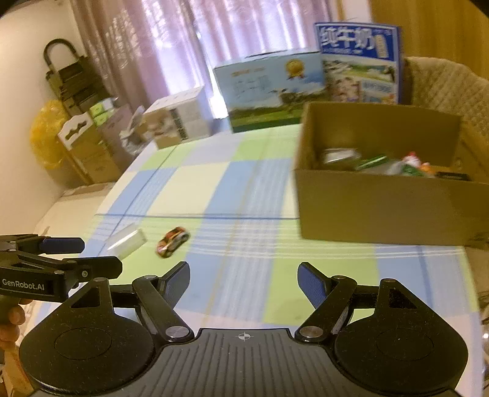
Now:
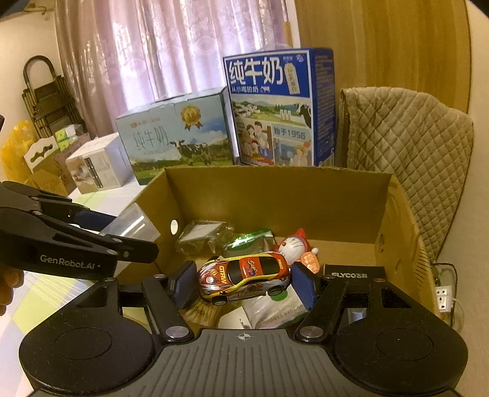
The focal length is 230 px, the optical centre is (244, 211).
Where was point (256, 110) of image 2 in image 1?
[348, 68]
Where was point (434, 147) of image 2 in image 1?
[469, 105]
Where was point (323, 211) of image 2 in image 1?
[423, 139]
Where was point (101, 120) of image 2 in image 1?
[134, 94]
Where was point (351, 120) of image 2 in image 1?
[414, 81]
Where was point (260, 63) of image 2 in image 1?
[353, 31]
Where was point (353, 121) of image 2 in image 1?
[415, 82]
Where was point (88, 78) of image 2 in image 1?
[116, 54]
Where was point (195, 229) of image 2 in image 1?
[331, 155]
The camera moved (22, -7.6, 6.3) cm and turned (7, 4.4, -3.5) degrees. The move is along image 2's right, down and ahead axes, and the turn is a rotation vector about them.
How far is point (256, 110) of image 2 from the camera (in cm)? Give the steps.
Match in image 1: (348, 68)
Lens distortion: too large to triangulate
Estimated depth ≈ 45.3 cm
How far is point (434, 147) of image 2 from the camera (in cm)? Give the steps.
Match in image 1: (469, 105)
Lens distortion: too large to triangulate
Estimated depth ≈ 41.4 cm
